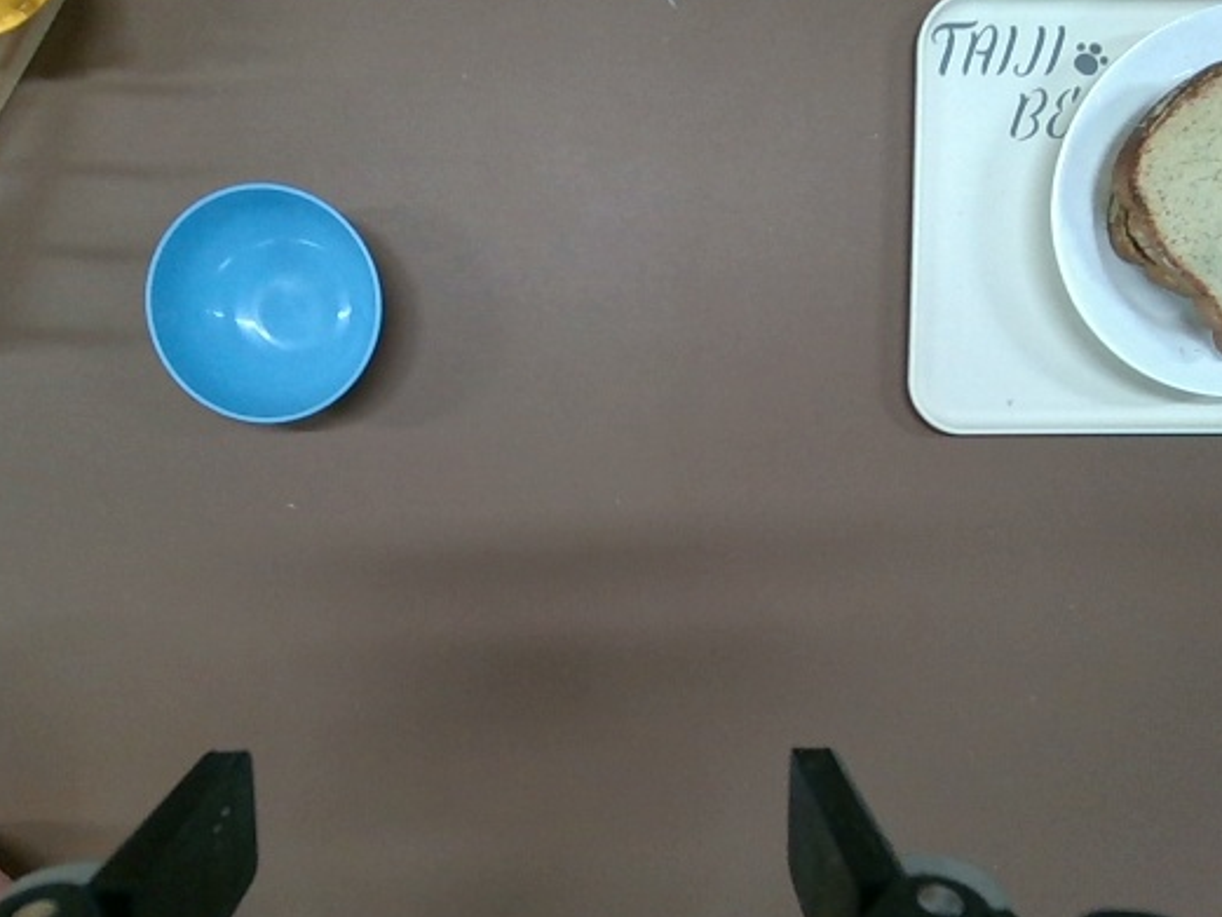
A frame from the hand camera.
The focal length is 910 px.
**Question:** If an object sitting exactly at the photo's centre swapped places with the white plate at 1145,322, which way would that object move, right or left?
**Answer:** right

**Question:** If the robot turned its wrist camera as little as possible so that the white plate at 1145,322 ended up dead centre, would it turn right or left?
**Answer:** right

